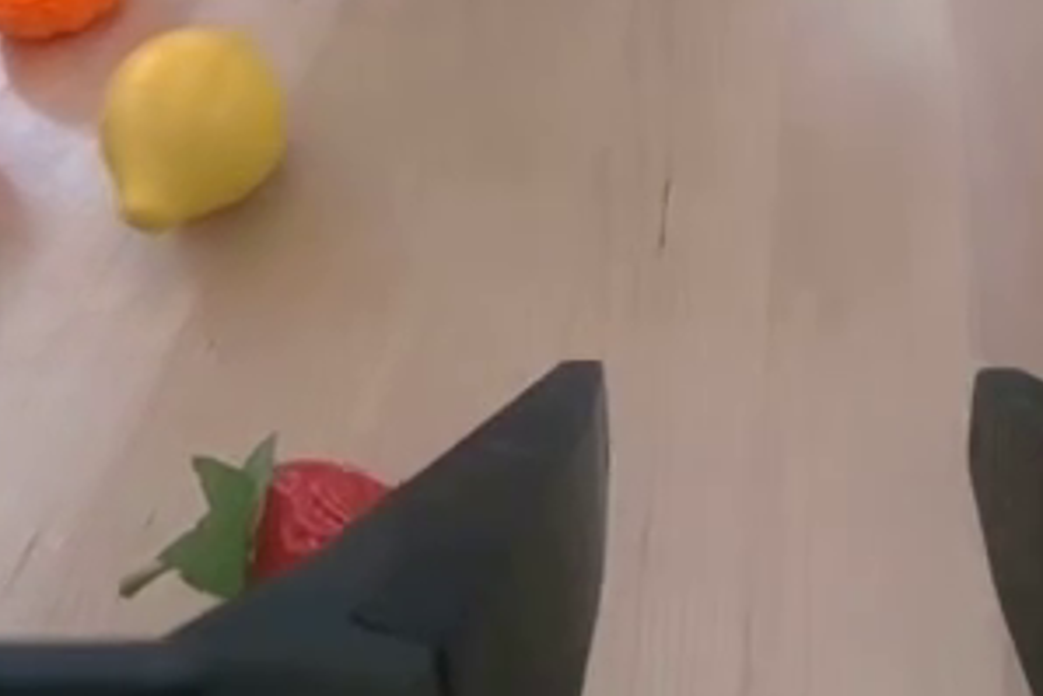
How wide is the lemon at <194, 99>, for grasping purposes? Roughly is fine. 44 mm
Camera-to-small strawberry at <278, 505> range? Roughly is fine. 213 mm
